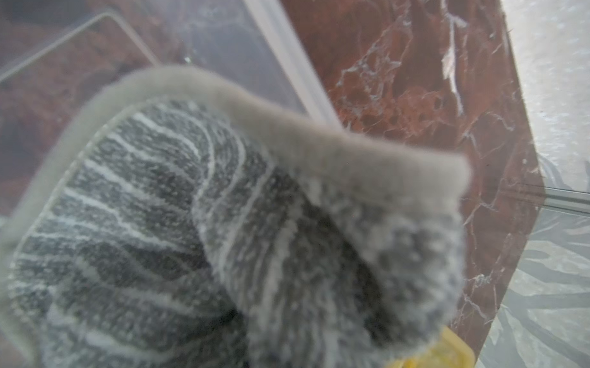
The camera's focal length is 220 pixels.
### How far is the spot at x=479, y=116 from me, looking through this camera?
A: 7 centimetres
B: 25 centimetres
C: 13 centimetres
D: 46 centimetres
B

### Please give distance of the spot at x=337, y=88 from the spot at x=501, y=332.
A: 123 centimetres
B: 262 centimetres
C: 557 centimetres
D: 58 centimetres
D

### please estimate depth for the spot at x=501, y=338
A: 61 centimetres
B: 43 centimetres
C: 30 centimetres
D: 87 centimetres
B

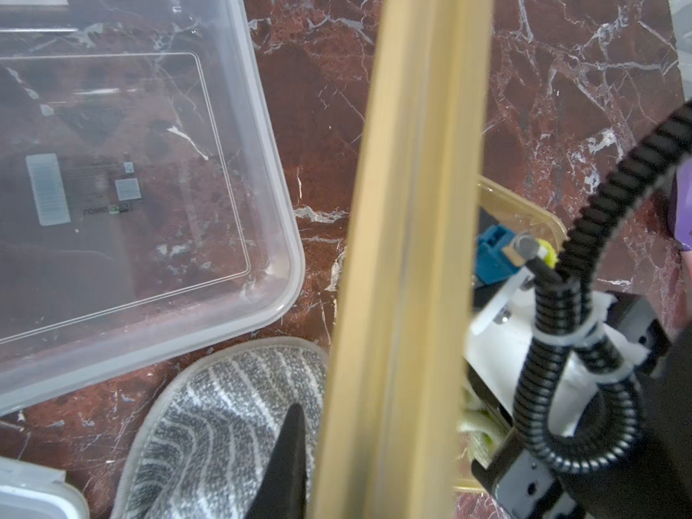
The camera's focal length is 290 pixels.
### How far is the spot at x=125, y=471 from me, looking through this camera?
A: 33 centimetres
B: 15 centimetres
B

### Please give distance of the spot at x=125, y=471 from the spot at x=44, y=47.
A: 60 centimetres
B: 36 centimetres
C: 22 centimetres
C

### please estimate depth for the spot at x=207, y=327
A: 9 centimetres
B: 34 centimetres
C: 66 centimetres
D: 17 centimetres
D

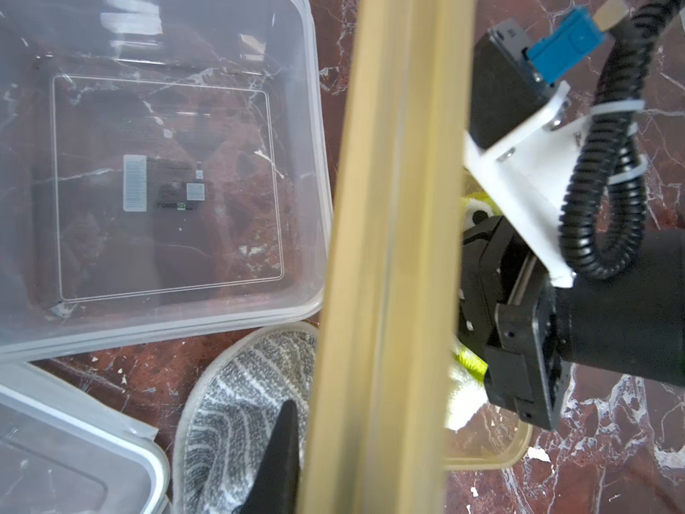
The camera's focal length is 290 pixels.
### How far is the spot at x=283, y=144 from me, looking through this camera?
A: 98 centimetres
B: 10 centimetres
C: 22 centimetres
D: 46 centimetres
C

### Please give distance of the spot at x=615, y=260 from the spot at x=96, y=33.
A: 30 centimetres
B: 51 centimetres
A

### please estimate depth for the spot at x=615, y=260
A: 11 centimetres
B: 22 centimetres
A

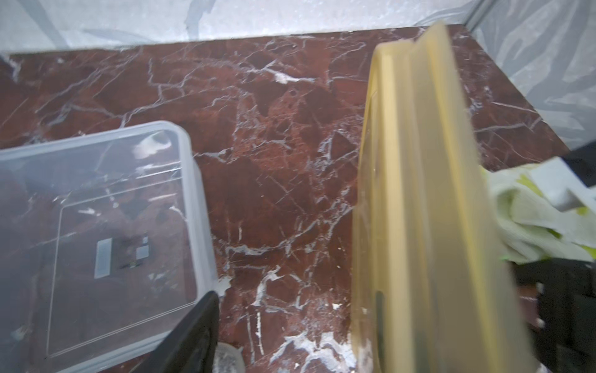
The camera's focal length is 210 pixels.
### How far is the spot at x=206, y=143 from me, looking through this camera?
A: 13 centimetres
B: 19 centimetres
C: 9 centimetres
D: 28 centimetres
D

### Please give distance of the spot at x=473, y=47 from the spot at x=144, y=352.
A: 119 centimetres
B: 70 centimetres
B

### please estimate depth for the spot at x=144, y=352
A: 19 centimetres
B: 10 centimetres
A

